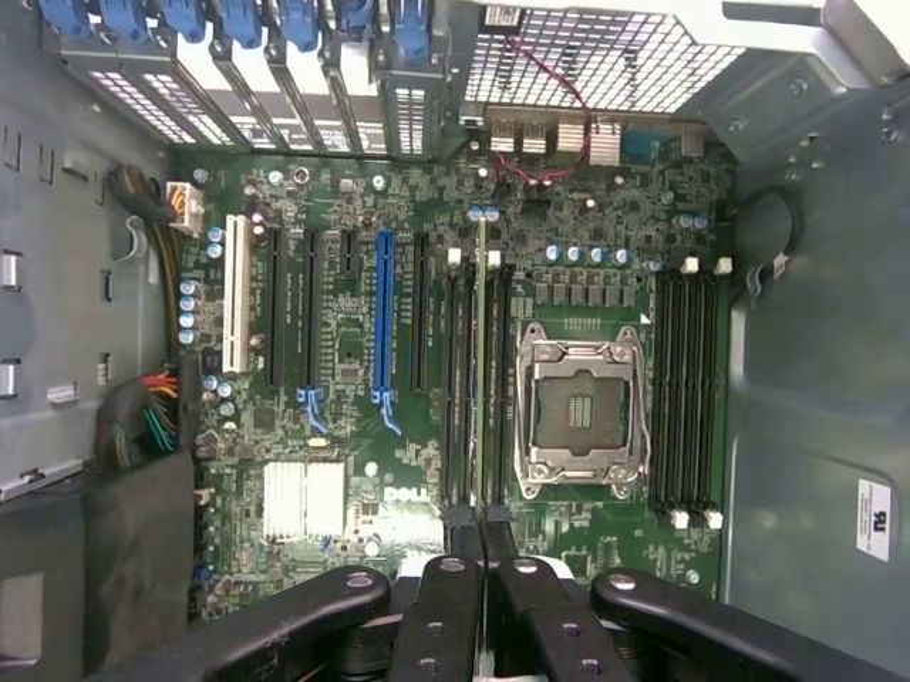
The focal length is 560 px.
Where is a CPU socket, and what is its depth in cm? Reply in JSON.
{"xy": [579, 390], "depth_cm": 32.9}
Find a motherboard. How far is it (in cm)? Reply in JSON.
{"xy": [421, 337], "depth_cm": 32.4}
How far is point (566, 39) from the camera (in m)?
0.223
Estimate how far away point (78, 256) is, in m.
0.234
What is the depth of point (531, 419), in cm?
32.8
